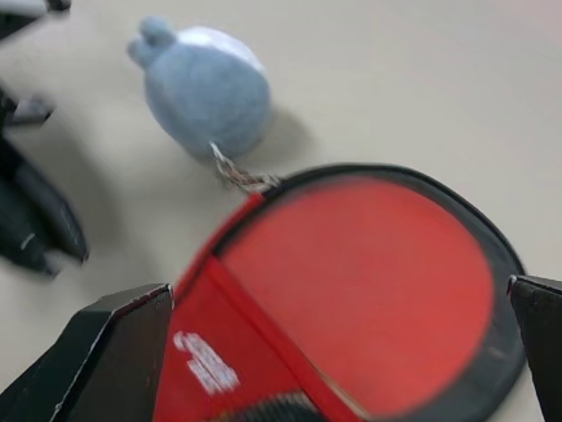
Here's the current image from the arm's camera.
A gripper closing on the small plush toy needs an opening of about 7cm.
